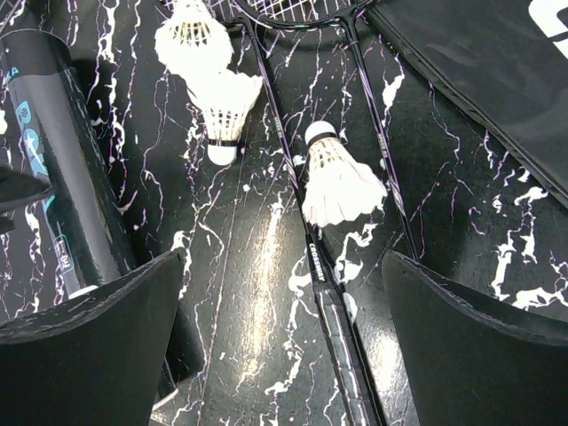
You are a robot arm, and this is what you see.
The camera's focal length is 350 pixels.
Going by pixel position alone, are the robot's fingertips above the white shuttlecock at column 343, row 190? No.
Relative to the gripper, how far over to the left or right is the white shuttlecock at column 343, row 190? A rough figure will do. 5 cm to the right, roughly.
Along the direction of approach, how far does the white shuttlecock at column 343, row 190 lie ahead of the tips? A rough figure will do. Looks like 11 cm.
